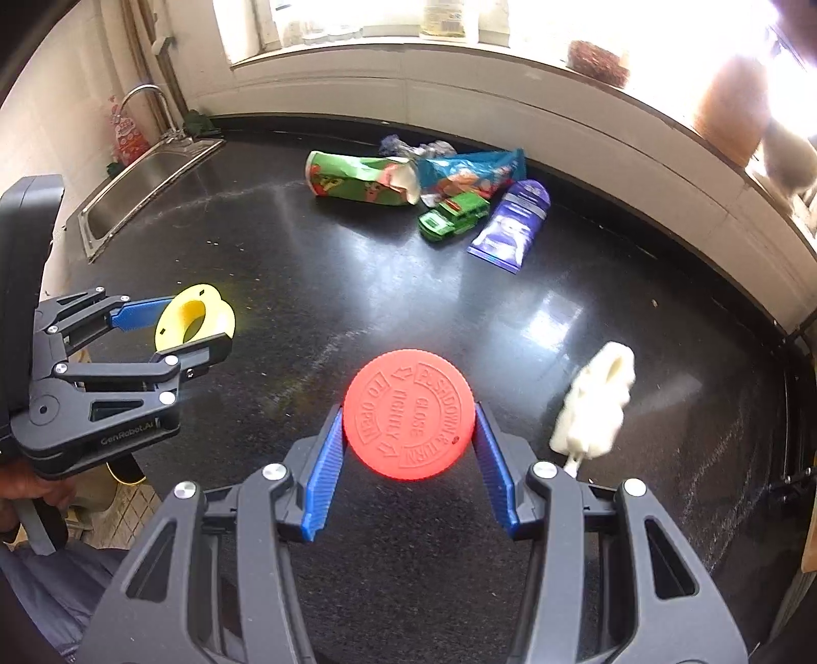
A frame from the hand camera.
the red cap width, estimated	4.9cm
